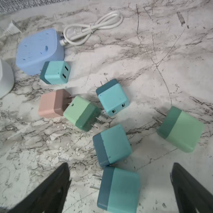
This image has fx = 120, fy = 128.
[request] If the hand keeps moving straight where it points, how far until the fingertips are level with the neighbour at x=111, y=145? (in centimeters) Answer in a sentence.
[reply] Only counting the approach direction, the neighbour at x=111, y=145 is forward of the fingertip plane by 5.5 centimeters.
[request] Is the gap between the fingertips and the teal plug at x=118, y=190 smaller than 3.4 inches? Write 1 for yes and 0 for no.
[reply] 1
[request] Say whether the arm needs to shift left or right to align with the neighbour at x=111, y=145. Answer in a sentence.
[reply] To bring the tool in line with the neighbour at x=111, y=145, nudge it left.
